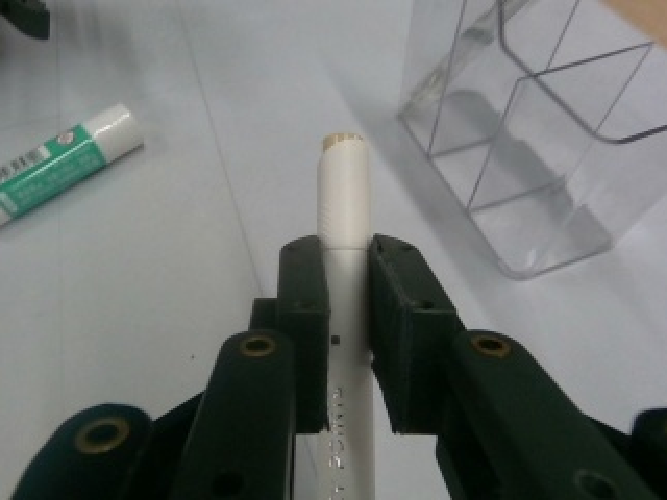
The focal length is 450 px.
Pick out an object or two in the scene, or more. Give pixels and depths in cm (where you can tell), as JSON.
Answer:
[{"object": "glue stick", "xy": [44, 169], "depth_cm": 22.3}, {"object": "clear box", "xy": [555, 136]}, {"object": "pen", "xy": [344, 198], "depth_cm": 9.5}]

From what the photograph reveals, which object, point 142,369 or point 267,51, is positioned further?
point 267,51

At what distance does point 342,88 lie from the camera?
11.45 inches

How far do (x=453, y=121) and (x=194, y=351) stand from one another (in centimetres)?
15.8

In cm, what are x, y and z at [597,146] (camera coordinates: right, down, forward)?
(8.1, -3.2, 14.4)

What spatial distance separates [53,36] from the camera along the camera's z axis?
324 millimetres

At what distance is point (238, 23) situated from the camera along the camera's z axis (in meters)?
0.333

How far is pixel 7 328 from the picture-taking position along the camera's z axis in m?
0.197

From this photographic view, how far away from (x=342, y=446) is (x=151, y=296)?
0.487 feet

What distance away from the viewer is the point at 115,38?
1.061 feet

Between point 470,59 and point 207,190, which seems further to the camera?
point 207,190

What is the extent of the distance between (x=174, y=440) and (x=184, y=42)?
1.068 feet

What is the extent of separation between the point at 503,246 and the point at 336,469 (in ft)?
0.516

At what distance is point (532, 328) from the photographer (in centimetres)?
19.9

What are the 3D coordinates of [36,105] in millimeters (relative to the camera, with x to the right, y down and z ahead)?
(-195, -95, 283)

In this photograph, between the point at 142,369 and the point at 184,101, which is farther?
the point at 184,101

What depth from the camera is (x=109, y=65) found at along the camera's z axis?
12.05 inches

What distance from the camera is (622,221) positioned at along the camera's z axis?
19.8 centimetres
